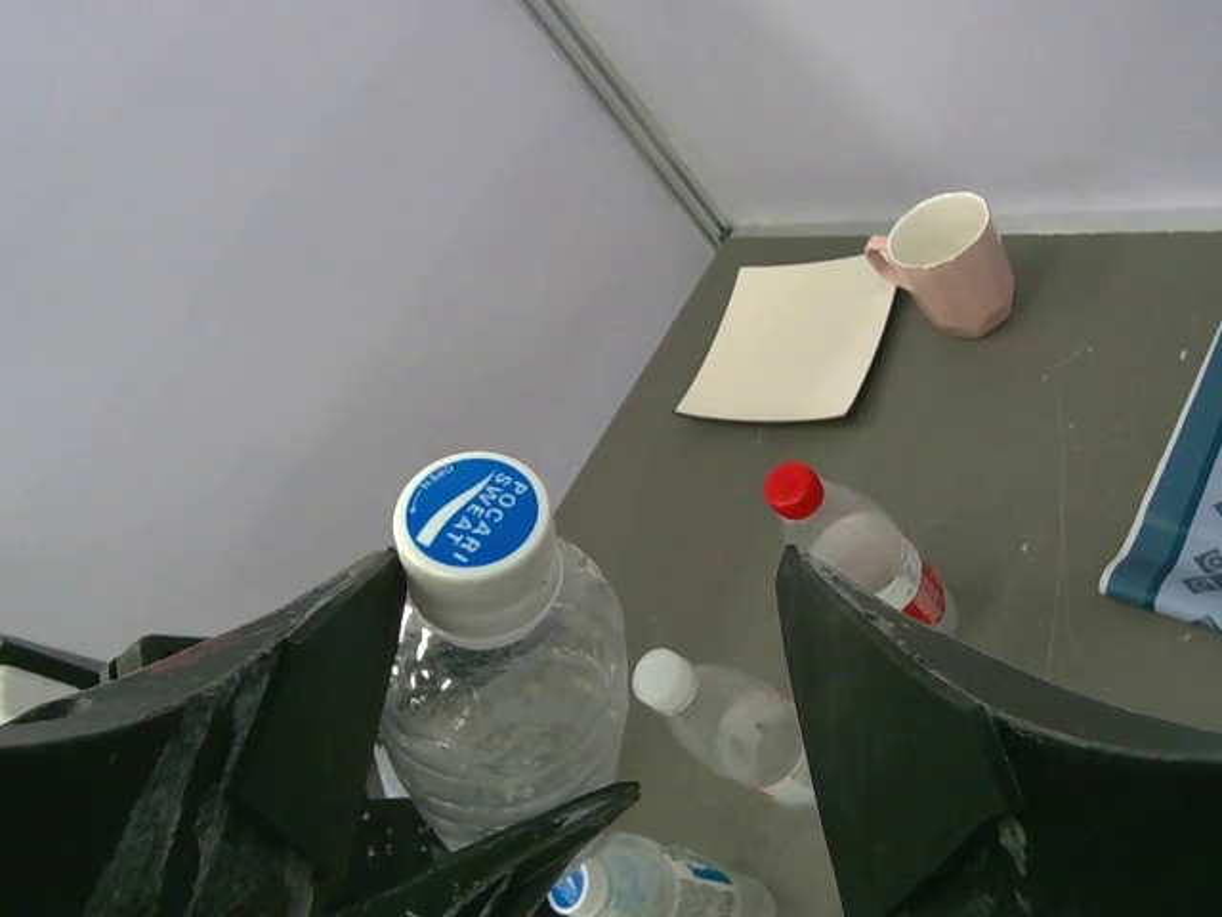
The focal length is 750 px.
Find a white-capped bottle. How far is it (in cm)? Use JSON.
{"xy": [722, 715], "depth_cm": 43.5}
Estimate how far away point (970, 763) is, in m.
0.073
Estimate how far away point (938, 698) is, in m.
0.080
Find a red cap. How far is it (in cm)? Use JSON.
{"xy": [791, 488], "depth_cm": 42.6}
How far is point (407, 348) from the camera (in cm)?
82.1
